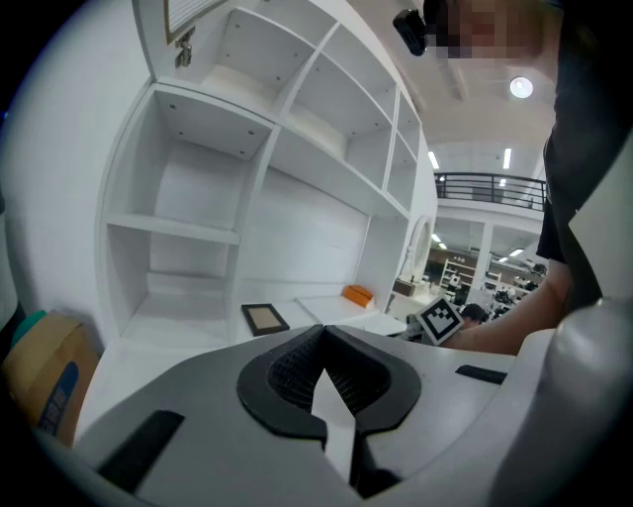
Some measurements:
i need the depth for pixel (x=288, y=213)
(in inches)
22.0
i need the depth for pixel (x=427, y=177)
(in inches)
57.5
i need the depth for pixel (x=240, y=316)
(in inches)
16.2
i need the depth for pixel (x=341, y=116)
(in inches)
19.2
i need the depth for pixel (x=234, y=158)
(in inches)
15.3
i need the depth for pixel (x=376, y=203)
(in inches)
23.5
